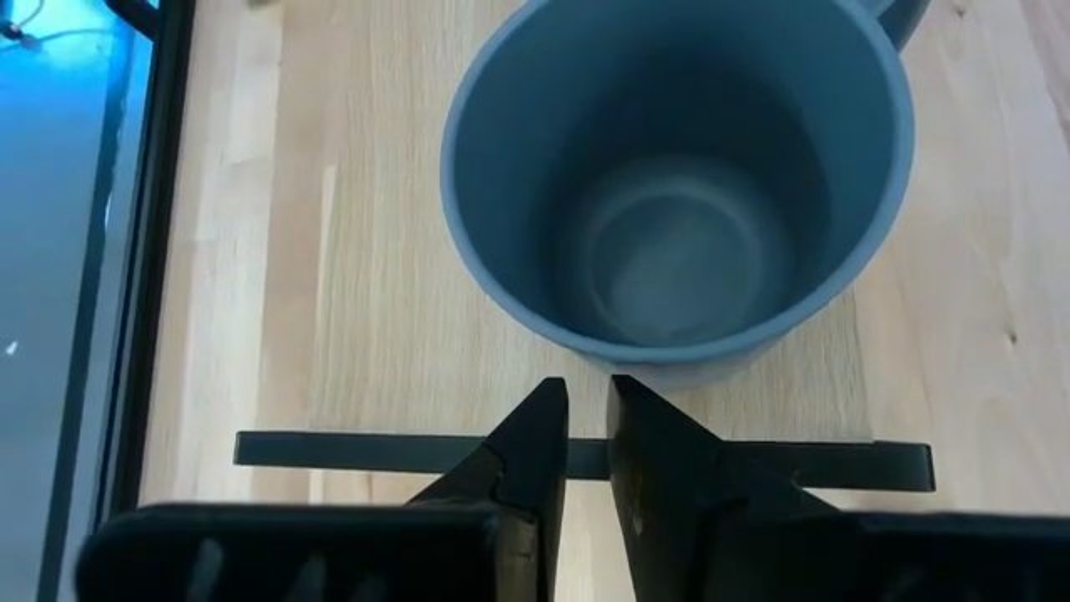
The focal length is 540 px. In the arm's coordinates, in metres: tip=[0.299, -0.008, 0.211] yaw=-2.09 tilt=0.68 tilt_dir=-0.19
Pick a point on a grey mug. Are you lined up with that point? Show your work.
Grey mug: pixel (679, 176)
Where the gripper would land, going straight down: (656, 444)
Error right in the image ≈ 0.022 m
Error up in the image ≈ 0.080 m
Image right, in the arm's axes = (cos(yaw), sin(yaw)) = (cos(-2.09), sin(-2.09)) = (-0.496, -0.868)
Image up, in the arm's axes = (-sin(yaw), cos(yaw)) = (0.868, -0.496)
Move = error right × image right + error up × image up = 0.022 × (-0.496, -0.868) + 0.080 × (0.868, -0.496) = (0.059, -0.059) m
New position = tip + move = (0.299, -0.008) + (0.059, -0.059) = (0.358, -0.067) m
Length of the move = √(0.059² + (-0.059)²) = 0.083 m
Lined up (within 0.02 m)? 0.083 ≥ 0.02, so no
